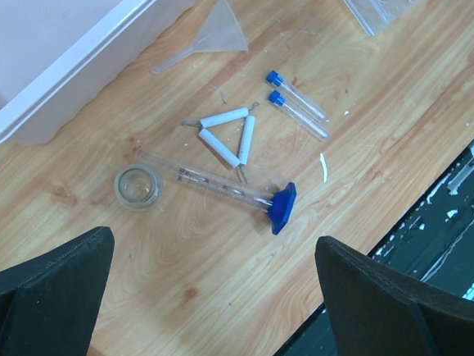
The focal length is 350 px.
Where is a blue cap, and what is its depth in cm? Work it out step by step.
Pixel: (283, 198)
Edges: (272, 232), (289, 183)
Apparent span = sqrt((289 - 272)^2 + (232 - 183)^2) = 52 px
Actual span ≈ 5.5 cm
Depth = focal length * actual span / apparent span = 350 * 5.5 / 52 = 37.0 cm
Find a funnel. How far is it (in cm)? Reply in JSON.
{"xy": [221, 36], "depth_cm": 38.0}
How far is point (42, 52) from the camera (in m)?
0.369
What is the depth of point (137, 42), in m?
0.340
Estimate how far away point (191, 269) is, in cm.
38.4
